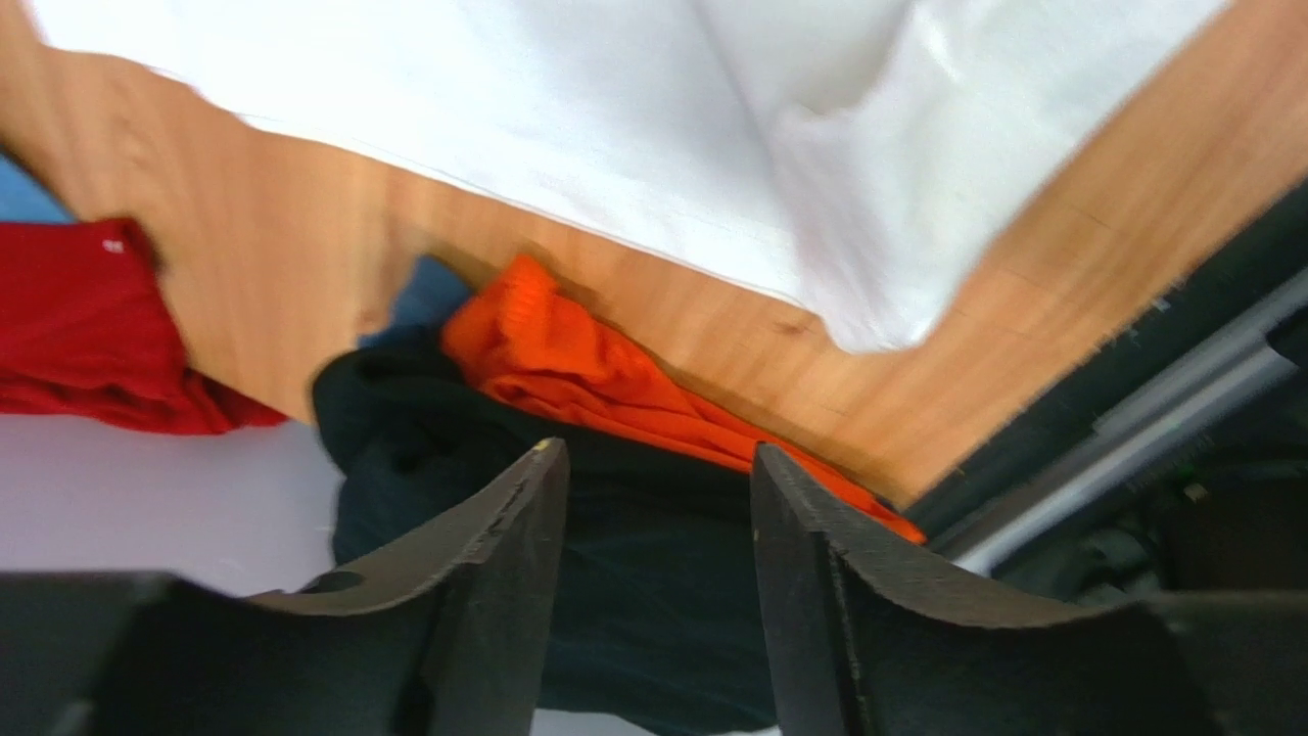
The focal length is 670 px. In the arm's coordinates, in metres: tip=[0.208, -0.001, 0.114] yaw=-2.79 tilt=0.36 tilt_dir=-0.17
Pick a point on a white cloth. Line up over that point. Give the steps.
White cloth: pixel (805, 144)
Where the gripper would land: (760, 238)
Offset right in the image ≈ 0.011 m
Offset up in the image ≈ 0.035 m
Image right, in the arm's axes = (cos(yaw), sin(yaw)) = (cos(-2.79), sin(-2.79)) = (-0.939, -0.344)
Image up, in the arm's axes = (-sin(yaw), cos(yaw)) = (0.344, -0.939)
Move = offset right * image right + offset up * image up = 0.011 * (-0.939, -0.344) + 0.035 * (0.344, -0.939) = (0.002, -0.037) m
New position = tip + move = (0.208, -0.001) + (0.002, -0.037) = (0.210, -0.038) m
Length of the move = sqrt(0.002^2 + (-0.037)^2) = 0.037 m
Lined up before the move (within 0.02 m)? 0.037 >= 0.02, so no
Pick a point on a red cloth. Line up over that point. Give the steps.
Red cloth: pixel (93, 351)
Where the gripper would land: (760, 238)
Offset right in the image ≈ -0.339 m
Offset up in the image ≈ -0.107 m
Image right, in the arm's axes = (cos(yaw), sin(yaw)) = (cos(-2.79), sin(-2.79)) = (-0.939, -0.344)
Image up, in the arm's axes = (-sin(yaw), cos(yaw)) = (0.344, -0.939)
Move = offset right * image right + offset up * image up = -0.339 * (-0.939, -0.344) + (-0.107) * (0.344, -0.939) = (0.282, 0.217) m
New position = tip + move = (0.208, -0.001) + (0.282, 0.217) = (0.490, 0.216) m
Length of the move = sqrt(0.282^2 + 0.217^2) = 0.356 m
Lined up before the move (within 0.02 m)? 0.356 >= 0.02, so no
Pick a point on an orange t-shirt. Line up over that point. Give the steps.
Orange t-shirt: pixel (543, 359)
Where the gripper would land: (760, 238)
Offset right in the image ≈ -0.071 m
Offset up in the image ≈ -0.044 m
Image right, in the arm's axes = (cos(yaw), sin(yaw)) = (cos(-2.79), sin(-2.79)) = (-0.939, -0.344)
Image up, in the arm's axes = (-sin(yaw), cos(yaw)) = (0.344, -0.939)
Move = offset right * image right + offset up * image up = -0.071 * (-0.939, -0.344) + (-0.044) * (0.344, -0.939) = (0.052, 0.066) m
New position = tip + move = (0.208, -0.001) + (0.052, 0.066) = (0.260, 0.065) m
Length of the move = sqrt(0.052^2 + 0.066^2) = 0.084 m
Lined up before the move (within 0.02 m)? 0.084 >= 0.02, so no
